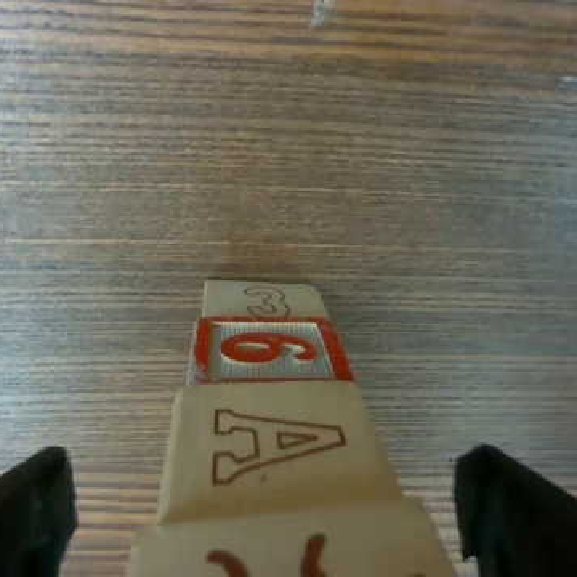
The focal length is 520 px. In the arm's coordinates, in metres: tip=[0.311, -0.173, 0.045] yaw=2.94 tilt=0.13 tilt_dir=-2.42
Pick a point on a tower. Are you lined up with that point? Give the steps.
Tower: pixel (271, 441)
Going straight down, the gripper lands at: (254, 338)
Error right in the picture ≈ -0.001 m
Error up in the picture ≈ 0.020 m (measured parallel to the ground, though from here the point appears below the landing spot)
Picture right, in the arm's axes = (cos(yaw), sin(yaw)) = (cos(2.94), sin(2.94)) = (-0.980, 0.200)
Picture up, in the arm's axes = (-sin(yaw), cos(yaw)) = (-0.200, -0.980)
Move = error right * picture right + error up * picture up = -0.001 * (-0.980, 0.200) + 0.020 * (-0.200, -0.980) = (-0.003, -0.020) m
Target = tip + move = (0.311, -0.173) + (-0.003, -0.020) = (0.308, -0.193) m
Length of the move = sqrt((-0.003)^2 + (-0.020)^2) = 0.02022 m
Lined up (within 0.02 m)? 0.02022 >= 0.02, so no
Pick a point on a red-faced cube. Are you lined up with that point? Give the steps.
Red-faced cube: pixel (271, 348)
Going straight down, the gripper lands at: (254, 338)
Error right in the picture ≈ 0.001 m
Error up in the picture ≈ 0.021 m
Picture right, in the arm's axes = (cos(yaw), sin(yaw)) = (cos(2.94), sin(2.94)) = (-0.980, 0.200)
Picture up, in the arm's axes = (-sin(yaw), cos(yaw)) = (-0.200, -0.980)
Move = error right * picture right + error up * picture up = 0.001 * (-0.980, 0.200) + 0.021 * (-0.200, -0.980) = (-0.005, -0.020) m
Target = tip + move = (0.311, -0.173) + (-0.005, -0.020) = (0.306, -0.193) m
Length of the move = sqrt((-0.005)^2 + (-0.020)^2) = 0.021 m
Lined up (within 0.02 m)? 0.021 >= 0.02, so no
